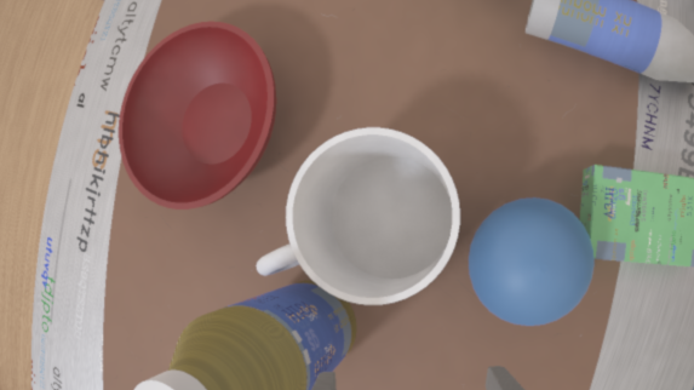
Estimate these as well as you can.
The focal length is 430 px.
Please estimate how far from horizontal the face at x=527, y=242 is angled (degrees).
About 24 deg
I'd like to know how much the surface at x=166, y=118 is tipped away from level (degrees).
About 39 deg
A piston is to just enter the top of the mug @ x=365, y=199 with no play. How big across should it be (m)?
About 0.078 m
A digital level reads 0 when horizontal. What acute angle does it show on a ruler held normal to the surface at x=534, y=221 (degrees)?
About 50 deg
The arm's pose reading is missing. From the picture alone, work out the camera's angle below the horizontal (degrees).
About 75 deg
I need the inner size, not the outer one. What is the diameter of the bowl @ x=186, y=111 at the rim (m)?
About 0.121 m
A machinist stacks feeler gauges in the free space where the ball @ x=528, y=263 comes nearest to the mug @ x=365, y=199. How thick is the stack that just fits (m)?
About 0.009 m
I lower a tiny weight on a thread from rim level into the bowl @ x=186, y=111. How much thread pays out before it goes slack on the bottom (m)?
About 0.037 m
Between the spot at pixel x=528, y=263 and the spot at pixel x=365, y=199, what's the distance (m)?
About 0.117 m
